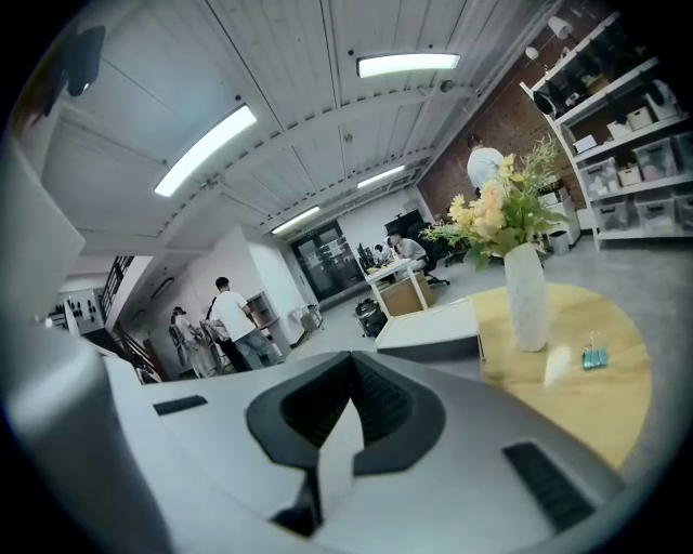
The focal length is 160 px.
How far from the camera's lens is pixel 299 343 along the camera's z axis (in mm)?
3074

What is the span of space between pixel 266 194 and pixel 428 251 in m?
3.068

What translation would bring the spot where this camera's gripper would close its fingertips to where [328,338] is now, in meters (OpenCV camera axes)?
(-0.397, 1.154, 2.614)

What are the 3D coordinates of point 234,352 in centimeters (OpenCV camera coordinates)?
(-190.5, 134.2, 213.4)

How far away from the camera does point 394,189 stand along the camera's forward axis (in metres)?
4.608

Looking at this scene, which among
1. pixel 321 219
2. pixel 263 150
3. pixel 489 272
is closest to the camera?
pixel 263 150

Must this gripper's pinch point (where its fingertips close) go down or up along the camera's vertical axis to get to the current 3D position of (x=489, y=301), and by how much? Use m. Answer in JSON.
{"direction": "down", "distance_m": 0.044}

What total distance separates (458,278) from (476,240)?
2.696 m

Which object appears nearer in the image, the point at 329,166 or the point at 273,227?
the point at 329,166

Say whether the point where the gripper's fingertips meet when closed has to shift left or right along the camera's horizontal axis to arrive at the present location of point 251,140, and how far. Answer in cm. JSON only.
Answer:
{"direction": "left", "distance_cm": 119.4}

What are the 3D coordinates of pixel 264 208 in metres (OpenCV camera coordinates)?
(-1.826, -1.301, 3.055)

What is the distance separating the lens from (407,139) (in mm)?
2804

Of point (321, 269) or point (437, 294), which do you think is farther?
point (321, 269)

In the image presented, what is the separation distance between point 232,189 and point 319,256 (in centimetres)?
286.7

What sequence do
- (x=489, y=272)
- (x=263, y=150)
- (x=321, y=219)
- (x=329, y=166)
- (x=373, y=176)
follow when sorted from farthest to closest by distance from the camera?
(x=321, y=219) > (x=373, y=176) > (x=329, y=166) > (x=489, y=272) > (x=263, y=150)

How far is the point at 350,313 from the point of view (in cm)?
357.7

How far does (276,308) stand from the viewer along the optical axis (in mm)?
2952

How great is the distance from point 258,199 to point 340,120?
2.023m

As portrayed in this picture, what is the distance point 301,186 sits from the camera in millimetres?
3031

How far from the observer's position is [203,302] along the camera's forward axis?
2895 mm

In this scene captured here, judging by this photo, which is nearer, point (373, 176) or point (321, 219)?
point (373, 176)

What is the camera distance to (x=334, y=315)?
4040 millimetres

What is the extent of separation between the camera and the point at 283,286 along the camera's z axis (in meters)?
3.621

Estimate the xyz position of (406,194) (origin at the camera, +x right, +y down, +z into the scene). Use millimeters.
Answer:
(1711, -2359, 4633)

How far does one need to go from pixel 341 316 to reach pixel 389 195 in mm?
3760

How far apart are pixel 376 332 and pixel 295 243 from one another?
3.758 meters

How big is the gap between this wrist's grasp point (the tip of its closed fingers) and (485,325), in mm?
428
